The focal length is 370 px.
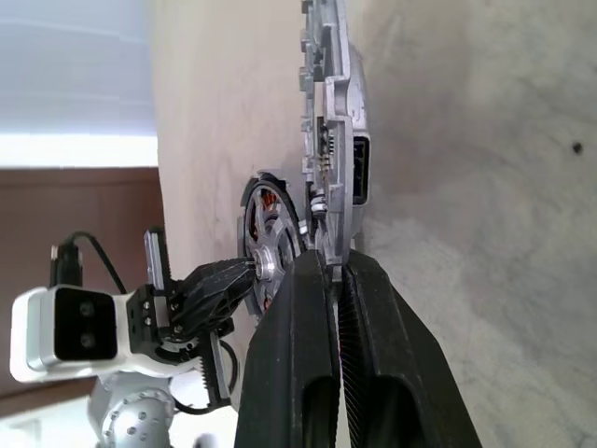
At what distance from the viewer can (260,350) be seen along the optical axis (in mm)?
65

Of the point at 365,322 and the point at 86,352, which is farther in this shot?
the point at 86,352

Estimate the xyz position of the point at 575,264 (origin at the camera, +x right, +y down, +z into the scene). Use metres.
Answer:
(0.068, 0.009, 0.088)

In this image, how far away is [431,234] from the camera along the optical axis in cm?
12.5

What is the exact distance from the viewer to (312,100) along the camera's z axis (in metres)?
0.113

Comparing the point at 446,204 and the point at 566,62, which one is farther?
the point at 446,204

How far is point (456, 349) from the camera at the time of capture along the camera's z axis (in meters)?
0.120

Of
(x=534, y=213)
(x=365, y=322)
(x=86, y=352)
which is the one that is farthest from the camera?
(x=86, y=352)

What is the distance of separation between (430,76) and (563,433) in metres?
0.108

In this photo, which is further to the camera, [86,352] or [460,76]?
[86,352]

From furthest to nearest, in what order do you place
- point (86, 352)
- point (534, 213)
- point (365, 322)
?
point (86, 352) > point (534, 213) > point (365, 322)

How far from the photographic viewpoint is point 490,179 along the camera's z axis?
4.11 inches

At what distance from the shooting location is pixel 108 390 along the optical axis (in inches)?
11.57

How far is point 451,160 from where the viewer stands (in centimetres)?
11.5

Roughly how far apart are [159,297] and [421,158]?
0.168 metres

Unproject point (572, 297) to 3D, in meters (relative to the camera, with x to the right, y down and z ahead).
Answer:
(0.068, 0.018, 0.089)

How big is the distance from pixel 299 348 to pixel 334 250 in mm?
30

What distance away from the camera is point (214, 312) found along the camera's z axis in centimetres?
20.4

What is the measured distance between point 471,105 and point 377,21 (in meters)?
0.056

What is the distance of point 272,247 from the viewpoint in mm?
193

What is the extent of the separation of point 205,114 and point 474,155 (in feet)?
1.015

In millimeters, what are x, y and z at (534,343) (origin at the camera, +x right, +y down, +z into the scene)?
(65, 32, 98)

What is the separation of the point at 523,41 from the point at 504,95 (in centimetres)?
1.3
